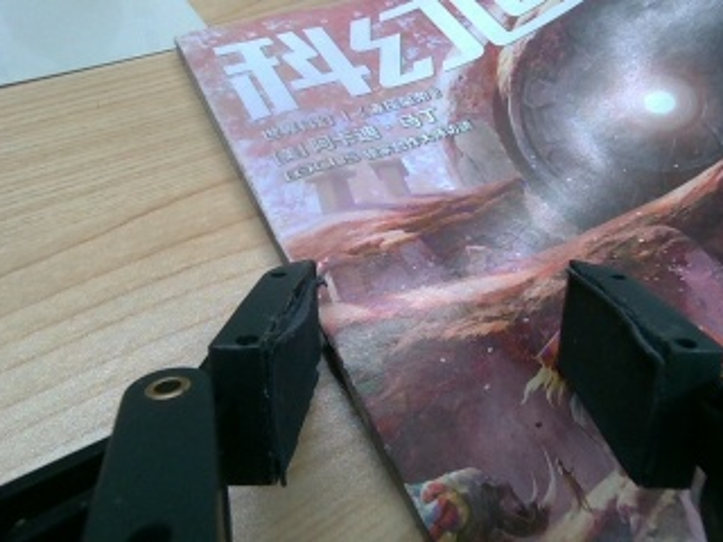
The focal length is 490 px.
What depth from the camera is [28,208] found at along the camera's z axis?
0.129 meters

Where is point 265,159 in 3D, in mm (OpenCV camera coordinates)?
(-27, -32, 142)

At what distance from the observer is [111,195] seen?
0.133 metres

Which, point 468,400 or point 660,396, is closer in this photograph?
point 660,396

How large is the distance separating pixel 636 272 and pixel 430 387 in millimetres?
54

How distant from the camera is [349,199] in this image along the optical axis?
0.132 meters

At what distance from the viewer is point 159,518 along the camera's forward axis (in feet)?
0.157

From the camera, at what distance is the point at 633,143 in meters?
0.144

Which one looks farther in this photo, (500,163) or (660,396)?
(500,163)

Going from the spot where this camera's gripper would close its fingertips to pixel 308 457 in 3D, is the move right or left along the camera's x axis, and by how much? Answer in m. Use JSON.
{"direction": "left", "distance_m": 0.027}

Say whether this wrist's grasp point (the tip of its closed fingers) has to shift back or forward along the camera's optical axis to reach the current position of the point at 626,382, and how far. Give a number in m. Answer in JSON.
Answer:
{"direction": "back", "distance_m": 0.043}

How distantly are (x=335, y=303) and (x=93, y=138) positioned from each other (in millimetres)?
90

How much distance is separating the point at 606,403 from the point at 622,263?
0.046 metres

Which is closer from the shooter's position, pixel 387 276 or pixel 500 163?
pixel 387 276

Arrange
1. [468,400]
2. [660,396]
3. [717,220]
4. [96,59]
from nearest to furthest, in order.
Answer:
[660,396], [468,400], [717,220], [96,59]

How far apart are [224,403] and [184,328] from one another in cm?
4.7

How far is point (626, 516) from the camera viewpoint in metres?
0.083

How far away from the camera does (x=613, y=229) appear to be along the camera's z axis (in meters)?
0.124

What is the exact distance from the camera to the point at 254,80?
0.161 meters

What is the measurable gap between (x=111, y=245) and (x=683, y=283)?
0.442ft

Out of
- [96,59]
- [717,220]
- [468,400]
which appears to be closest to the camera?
[468,400]

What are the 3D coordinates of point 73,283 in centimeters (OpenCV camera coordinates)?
(-6.6, 0.3, 11.7)

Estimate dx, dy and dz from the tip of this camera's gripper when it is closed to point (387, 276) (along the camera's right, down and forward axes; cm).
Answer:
(-1.1, -0.6, 0.6)

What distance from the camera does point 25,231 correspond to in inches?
4.91

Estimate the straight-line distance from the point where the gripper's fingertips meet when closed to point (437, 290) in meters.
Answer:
0.006

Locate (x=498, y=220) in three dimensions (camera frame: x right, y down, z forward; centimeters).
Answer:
(3.7, -1.4, 13.0)

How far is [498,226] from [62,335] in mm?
106
